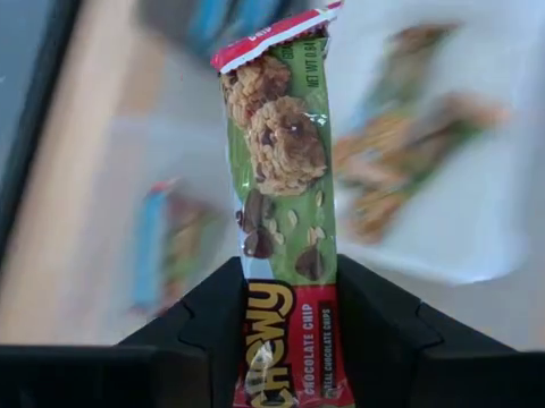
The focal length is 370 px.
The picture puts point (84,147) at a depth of 400mm.
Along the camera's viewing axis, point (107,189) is 381mm out.
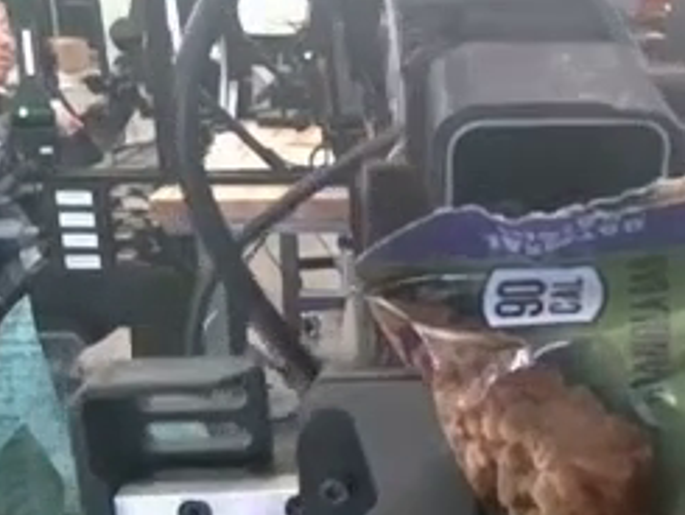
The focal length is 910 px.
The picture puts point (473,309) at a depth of 82mm.
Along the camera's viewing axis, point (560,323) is 79mm out.
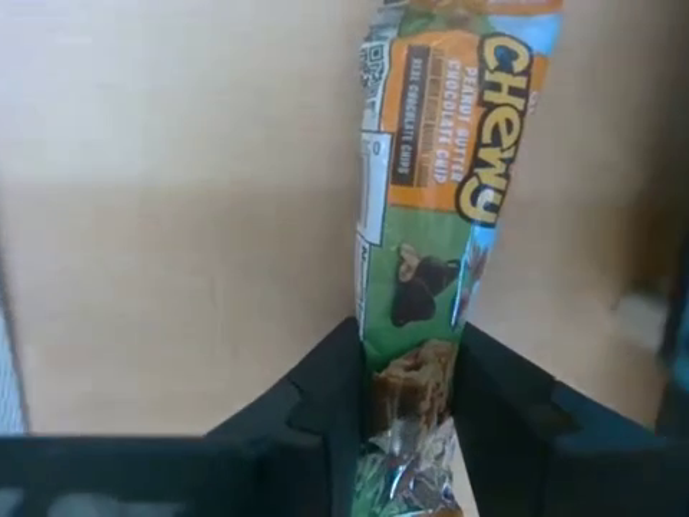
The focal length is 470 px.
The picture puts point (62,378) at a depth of 105mm.
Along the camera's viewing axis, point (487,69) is 70mm out.
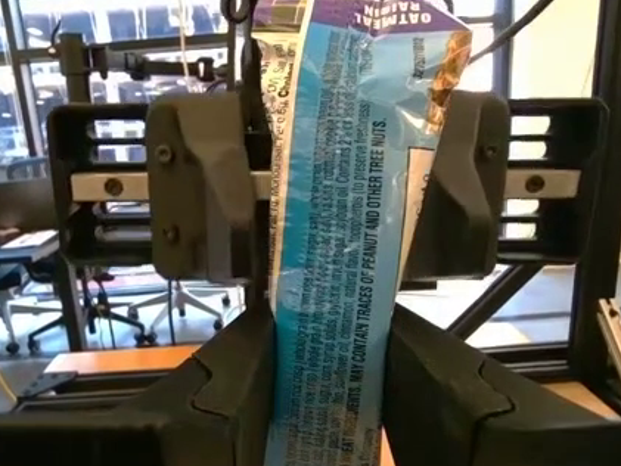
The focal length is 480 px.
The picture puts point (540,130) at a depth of 184mm.
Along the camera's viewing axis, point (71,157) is 159mm out.
